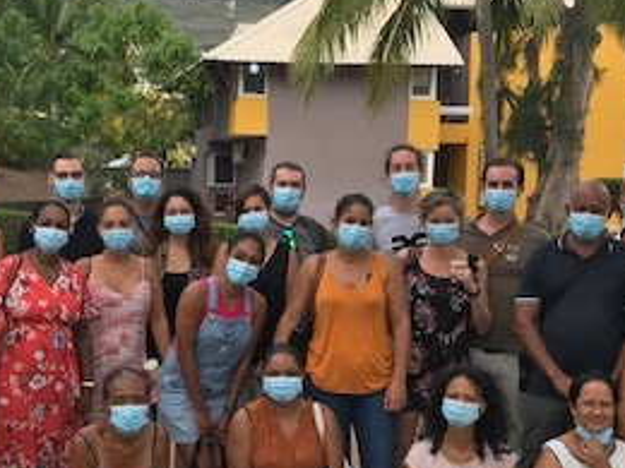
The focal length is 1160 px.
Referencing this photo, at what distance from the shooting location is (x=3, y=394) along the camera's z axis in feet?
15.4

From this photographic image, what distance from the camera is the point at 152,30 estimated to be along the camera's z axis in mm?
31368

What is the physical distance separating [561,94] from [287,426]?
1613cm

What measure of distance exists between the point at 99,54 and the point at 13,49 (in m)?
2.37

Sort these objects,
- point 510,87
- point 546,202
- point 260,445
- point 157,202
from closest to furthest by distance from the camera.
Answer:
point 260,445, point 157,202, point 546,202, point 510,87

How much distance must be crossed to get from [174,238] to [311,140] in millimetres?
22752

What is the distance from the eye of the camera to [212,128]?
31766 millimetres

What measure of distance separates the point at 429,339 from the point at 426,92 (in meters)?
23.3

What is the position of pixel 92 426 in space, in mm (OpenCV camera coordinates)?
(-876, 764, 4535)

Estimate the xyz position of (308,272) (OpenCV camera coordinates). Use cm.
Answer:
(-2, 17, 508)

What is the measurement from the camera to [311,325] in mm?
5185

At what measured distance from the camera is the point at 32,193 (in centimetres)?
4399

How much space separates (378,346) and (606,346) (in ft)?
3.04

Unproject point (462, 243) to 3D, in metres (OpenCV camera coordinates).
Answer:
(0.67, 0.05, 5.33)

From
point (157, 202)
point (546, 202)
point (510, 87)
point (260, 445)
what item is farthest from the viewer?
point (510, 87)

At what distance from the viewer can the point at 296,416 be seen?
4708mm

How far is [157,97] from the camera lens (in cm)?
3067

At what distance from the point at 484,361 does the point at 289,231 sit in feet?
3.51

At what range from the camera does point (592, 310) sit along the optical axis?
4.88 metres

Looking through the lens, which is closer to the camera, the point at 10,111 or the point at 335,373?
the point at 335,373

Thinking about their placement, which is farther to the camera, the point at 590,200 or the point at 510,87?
the point at 510,87

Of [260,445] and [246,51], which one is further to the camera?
[246,51]

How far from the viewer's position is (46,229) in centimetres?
487
